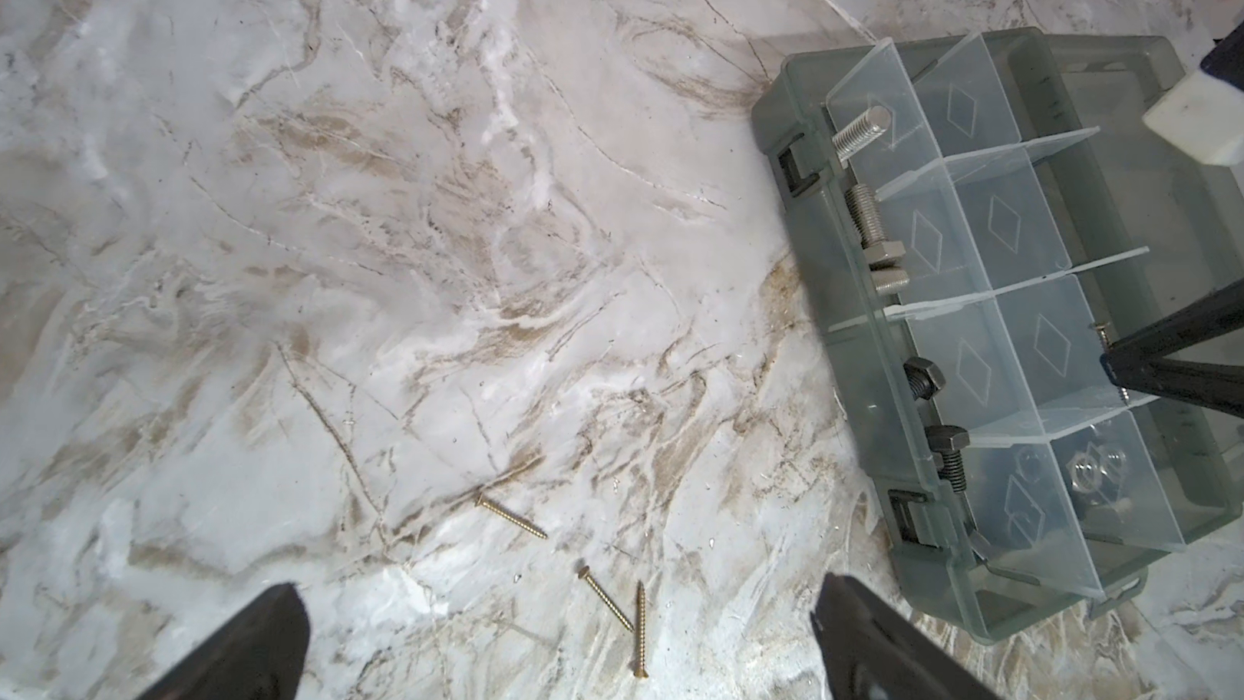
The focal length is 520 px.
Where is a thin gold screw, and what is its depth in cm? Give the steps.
Pixel: (582, 572)
Endpoints: (580, 568), (629, 631)
Size in the image = √((629 − 580)² + (631 − 568)²) = 80 px
Physical size ≈ 3.7 cm
Depth = focal length × physical size ÷ size in the image = 520 × 3.7 ÷ 80 = 24.1 cm
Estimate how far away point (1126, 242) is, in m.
0.319
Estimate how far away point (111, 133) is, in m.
0.254
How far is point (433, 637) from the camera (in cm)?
23.9
